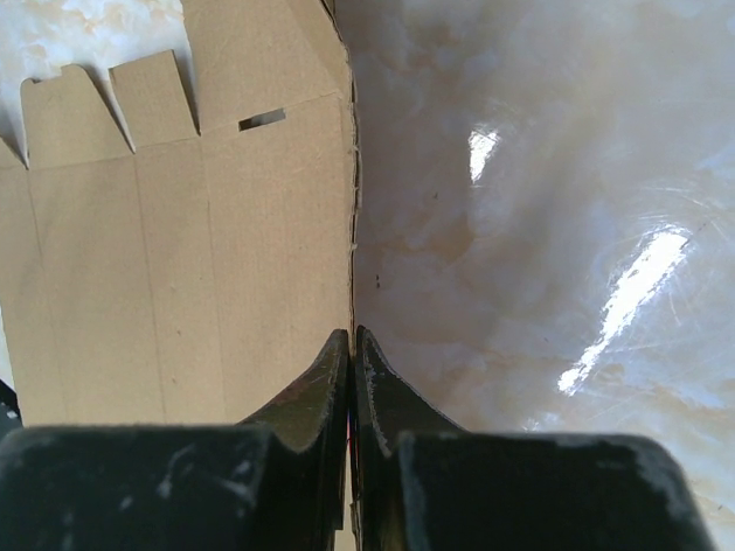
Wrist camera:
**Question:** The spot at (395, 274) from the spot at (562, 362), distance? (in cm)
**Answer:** Just about 7.5 centimetres.

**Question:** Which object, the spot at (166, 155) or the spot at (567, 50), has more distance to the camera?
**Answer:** The spot at (166, 155) is the more distant one.

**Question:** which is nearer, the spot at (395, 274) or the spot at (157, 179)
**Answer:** Going with the spot at (395, 274).

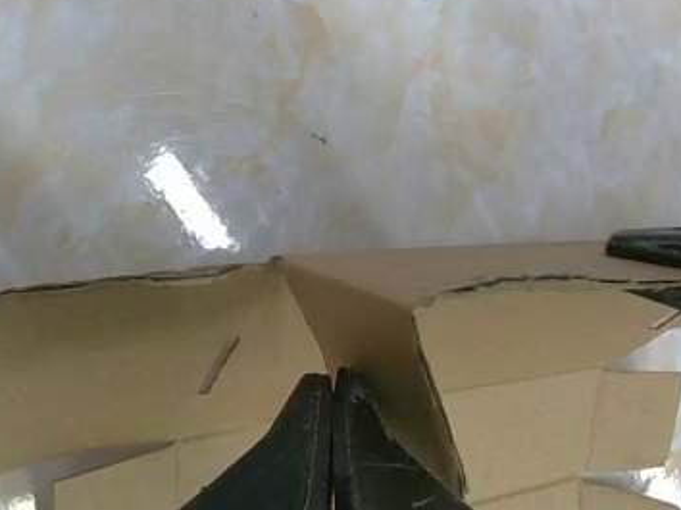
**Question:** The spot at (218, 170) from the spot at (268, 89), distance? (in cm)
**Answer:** Just about 3.3 centimetres.

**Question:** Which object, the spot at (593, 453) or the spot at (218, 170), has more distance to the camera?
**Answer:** The spot at (593, 453) is the more distant one.

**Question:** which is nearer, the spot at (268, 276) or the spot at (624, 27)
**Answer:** Going with the spot at (268, 276).

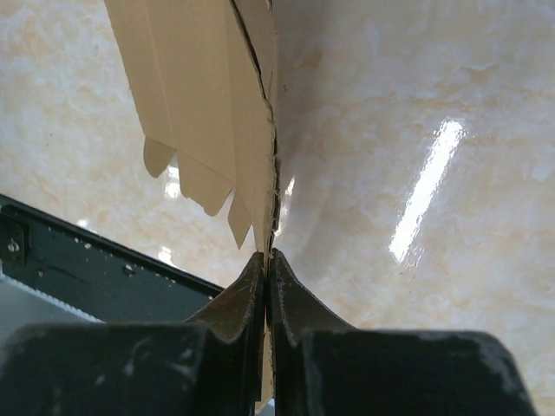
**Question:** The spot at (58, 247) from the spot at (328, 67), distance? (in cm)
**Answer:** Just about 42.7 centimetres.

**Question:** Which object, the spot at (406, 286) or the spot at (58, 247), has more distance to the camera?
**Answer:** The spot at (58, 247) is the more distant one.

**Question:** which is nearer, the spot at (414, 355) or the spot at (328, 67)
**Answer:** Going with the spot at (414, 355).

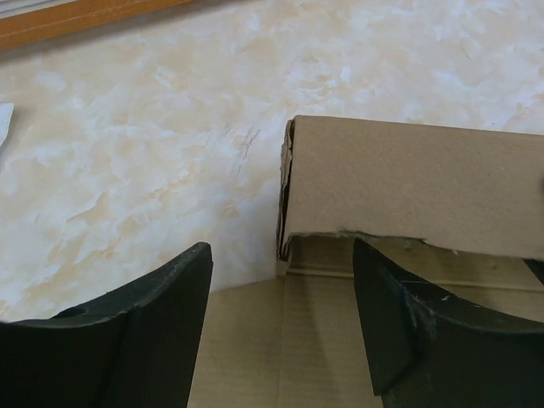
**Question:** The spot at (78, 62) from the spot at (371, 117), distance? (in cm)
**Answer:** Just about 21.4 centimetres.

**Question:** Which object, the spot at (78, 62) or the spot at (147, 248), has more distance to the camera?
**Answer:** The spot at (78, 62) is the more distant one.

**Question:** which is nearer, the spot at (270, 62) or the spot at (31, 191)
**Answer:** Going with the spot at (31, 191).

